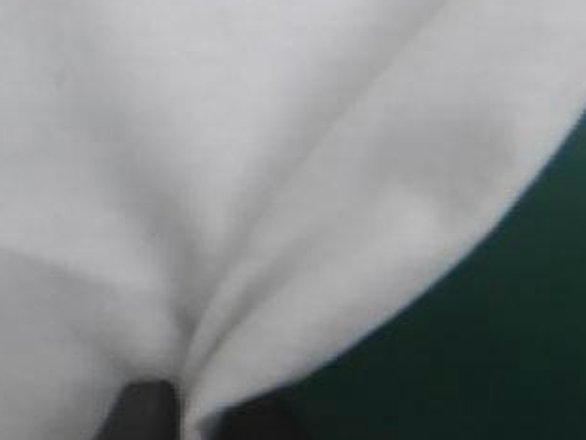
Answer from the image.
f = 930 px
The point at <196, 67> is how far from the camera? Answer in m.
0.106 m
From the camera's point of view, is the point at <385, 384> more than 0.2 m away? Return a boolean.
false
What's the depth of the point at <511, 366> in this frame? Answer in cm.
11.2 cm
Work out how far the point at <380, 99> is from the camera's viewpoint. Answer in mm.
104 mm
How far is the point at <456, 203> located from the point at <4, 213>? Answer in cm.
5.5 cm
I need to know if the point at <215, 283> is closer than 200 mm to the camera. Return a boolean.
true
